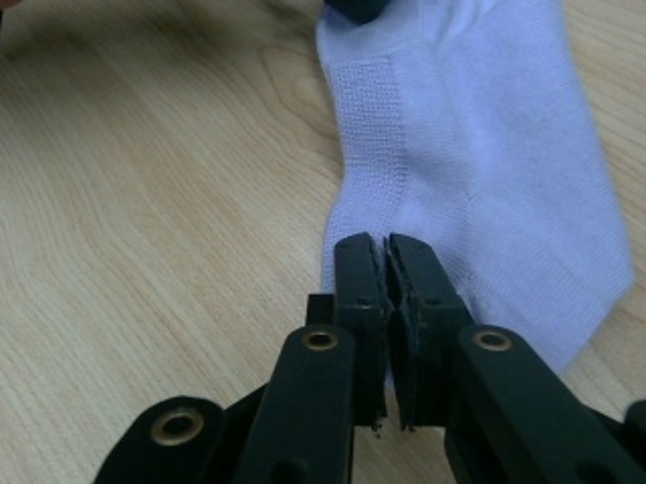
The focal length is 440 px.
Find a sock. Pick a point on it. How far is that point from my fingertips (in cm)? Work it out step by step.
Where the fingertips would meet: at (375, 267), depth: about 11.2 cm
Sock: at (475, 174), depth: about 9.6 cm
Forward = object depth - fingertip depth = 9.6 - 11.2 = -1.6 cm
Right of the fingertips: about 2.1 cm
Down from the fingertips: about -2.1 cm
Distance = sqrt(forward^2 + right^2 + down^2) = sqrt((-1.6)^2 + 2.1^2 + (-2.1)^2) = 3.4 cm
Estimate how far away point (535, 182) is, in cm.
9.4
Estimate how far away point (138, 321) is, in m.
0.12
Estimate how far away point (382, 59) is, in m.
0.10
